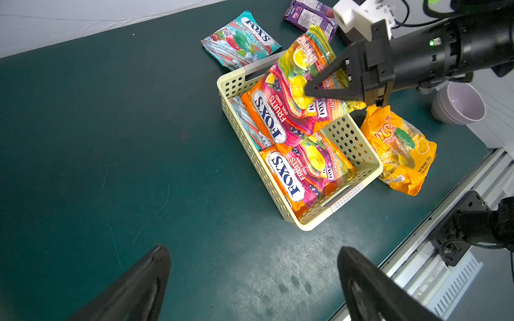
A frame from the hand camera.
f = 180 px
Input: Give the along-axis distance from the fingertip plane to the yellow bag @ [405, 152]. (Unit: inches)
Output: 11.5 inches
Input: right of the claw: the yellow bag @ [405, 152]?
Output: Yes
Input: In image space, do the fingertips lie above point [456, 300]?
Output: Yes
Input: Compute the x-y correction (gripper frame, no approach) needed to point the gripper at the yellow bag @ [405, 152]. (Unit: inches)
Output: Right 13.1 inches; down 3.3 inches
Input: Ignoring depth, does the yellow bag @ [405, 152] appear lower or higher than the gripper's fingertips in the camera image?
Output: Higher
